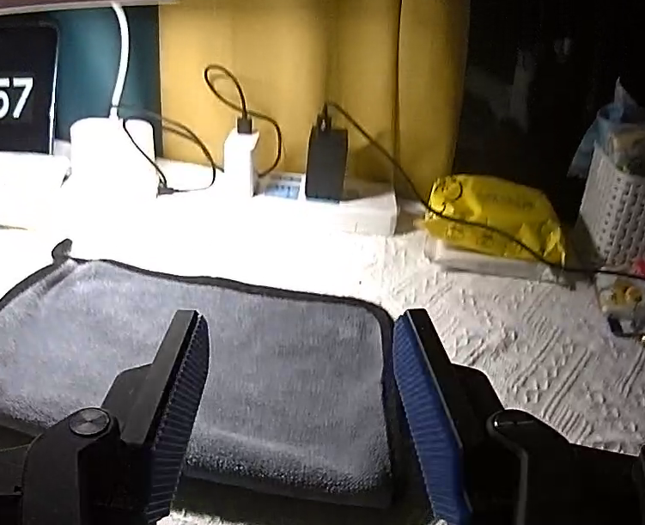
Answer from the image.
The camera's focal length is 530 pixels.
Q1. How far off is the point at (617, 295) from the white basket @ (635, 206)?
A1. approx. 87 millimetres

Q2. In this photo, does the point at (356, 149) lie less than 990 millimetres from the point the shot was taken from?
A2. yes

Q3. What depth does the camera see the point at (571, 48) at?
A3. approx. 484 millimetres

